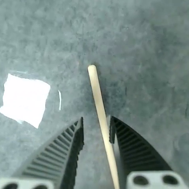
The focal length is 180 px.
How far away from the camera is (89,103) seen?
13.7 centimetres

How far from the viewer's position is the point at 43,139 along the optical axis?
143mm

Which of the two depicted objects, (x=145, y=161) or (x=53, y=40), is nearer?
(x=145, y=161)

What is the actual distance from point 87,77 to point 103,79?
1.2cm

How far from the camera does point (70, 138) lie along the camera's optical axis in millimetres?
103

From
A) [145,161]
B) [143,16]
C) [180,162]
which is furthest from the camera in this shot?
[180,162]

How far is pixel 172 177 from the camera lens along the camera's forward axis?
0.073 m

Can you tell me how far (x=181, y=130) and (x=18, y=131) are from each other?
0.131 meters

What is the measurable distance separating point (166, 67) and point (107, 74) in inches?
1.72

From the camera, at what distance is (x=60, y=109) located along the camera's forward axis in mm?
137

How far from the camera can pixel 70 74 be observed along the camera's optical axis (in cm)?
13.0

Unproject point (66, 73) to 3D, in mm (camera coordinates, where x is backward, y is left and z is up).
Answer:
(-130, 20, 15)

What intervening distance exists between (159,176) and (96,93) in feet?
0.245

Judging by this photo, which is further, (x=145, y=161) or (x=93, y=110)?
(x=93, y=110)

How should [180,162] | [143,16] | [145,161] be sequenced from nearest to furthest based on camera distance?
[145,161], [143,16], [180,162]

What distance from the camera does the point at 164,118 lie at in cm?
14.2

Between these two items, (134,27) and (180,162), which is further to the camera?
(180,162)

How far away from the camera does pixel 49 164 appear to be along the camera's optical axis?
0.085 metres

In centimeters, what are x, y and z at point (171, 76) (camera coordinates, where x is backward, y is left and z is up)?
(-13.3, -5.8, 1.3)

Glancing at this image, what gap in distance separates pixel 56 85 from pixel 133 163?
7.8 centimetres

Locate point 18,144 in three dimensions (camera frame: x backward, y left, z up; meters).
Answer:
(-0.144, 0.061, -0.040)

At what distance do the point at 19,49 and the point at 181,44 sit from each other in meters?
0.114

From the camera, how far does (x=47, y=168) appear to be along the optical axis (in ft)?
0.268
